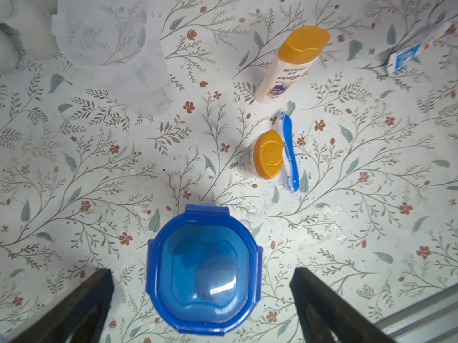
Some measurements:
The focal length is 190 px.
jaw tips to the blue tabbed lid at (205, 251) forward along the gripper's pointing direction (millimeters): 36
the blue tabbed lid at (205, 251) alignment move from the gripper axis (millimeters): left 2, then down 23
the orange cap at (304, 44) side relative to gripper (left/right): right
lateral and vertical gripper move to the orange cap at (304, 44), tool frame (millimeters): right 90, then up 105
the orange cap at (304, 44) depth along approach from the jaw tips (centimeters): 14.6
